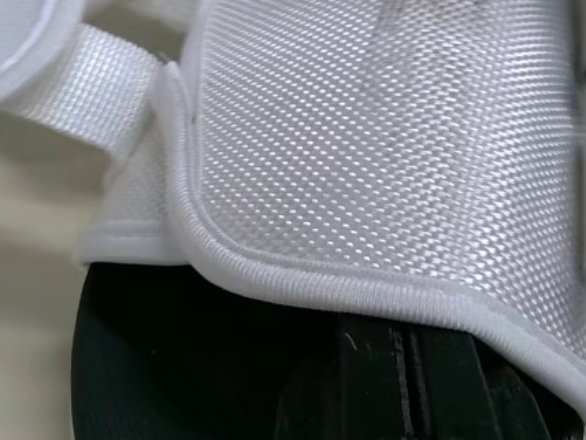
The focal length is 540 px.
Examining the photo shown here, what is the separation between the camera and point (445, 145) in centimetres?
8.3

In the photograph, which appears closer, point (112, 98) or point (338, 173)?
point (338, 173)

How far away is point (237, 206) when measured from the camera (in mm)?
85

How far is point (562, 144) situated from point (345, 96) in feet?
0.124

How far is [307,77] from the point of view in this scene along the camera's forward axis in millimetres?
95

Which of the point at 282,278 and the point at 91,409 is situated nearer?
the point at 282,278

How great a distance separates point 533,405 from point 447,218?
1.07 inches

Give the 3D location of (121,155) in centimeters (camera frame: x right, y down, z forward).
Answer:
(-3.4, -1.3, 11.2)

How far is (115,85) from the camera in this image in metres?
0.113

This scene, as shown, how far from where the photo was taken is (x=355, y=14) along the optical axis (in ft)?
0.325

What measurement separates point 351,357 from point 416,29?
0.060m

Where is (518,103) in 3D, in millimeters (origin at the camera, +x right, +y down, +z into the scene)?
(38, -20, 89)

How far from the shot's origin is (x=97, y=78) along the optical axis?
0.112 m

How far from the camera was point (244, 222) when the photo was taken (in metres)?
0.082

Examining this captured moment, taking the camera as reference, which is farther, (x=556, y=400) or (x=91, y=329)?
(x=91, y=329)

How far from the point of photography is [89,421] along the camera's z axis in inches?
3.86

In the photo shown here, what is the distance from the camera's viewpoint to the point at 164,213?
98 mm

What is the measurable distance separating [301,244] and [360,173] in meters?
0.014

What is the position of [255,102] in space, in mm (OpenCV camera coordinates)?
(-6, -21, 97)

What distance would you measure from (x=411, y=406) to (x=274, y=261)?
27mm

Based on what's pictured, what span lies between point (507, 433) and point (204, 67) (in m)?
0.083
